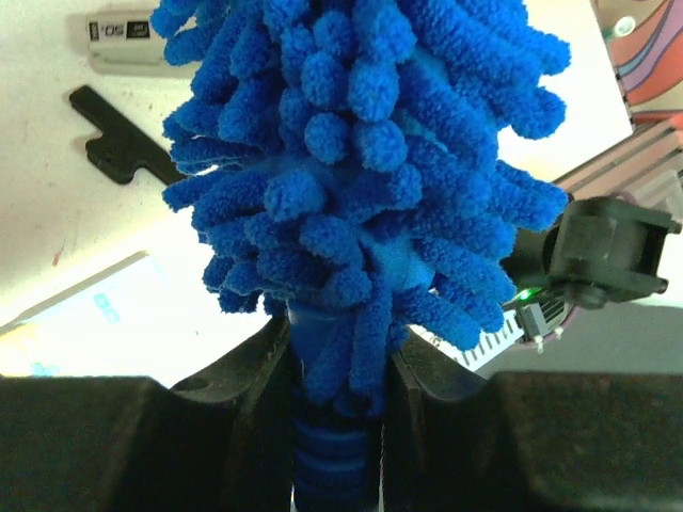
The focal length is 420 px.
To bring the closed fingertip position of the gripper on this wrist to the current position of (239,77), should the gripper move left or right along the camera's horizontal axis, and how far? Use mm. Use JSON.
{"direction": "left", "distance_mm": 20}

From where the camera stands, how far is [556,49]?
81 millimetres

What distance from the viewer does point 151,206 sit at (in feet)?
1.083

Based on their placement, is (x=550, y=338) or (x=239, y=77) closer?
(x=239, y=77)

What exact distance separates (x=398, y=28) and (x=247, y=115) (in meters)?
0.035

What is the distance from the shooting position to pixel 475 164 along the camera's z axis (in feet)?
0.265

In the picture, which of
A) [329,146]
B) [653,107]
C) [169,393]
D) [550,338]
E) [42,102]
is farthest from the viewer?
[653,107]

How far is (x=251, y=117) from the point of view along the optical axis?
8.8 cm

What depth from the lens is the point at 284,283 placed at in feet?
0.311

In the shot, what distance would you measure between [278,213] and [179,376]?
0.980ft

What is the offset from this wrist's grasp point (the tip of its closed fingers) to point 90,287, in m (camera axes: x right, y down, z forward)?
(-0.185, 0.006, 0.159)

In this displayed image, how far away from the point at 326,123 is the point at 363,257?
30 millimetres

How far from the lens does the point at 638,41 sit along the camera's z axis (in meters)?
0.530

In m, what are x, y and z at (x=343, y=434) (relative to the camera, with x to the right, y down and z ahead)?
(0.000, 0.044, 0.102)

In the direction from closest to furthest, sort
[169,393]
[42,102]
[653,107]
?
[169,393], [42,102], [653,107]

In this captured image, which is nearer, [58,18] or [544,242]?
[58,18]

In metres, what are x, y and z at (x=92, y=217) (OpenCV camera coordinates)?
(-0.189, -0.029, 0.316)

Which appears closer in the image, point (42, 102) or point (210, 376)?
point (210, 376)

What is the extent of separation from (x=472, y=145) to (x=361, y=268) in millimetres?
34

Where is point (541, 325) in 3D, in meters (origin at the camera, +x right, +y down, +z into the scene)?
(0.223, 0.078, 0.465)

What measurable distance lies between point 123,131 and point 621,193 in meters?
0.547

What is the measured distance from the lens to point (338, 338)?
0.097 metres

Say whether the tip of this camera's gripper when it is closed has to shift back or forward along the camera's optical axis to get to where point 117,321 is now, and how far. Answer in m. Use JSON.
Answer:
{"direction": "forward", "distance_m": 0.164}

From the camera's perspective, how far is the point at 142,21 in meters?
0.289

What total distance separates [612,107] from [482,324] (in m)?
0.545

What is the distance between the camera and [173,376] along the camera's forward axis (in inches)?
13.11

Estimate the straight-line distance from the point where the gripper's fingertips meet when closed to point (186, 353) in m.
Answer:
0.231
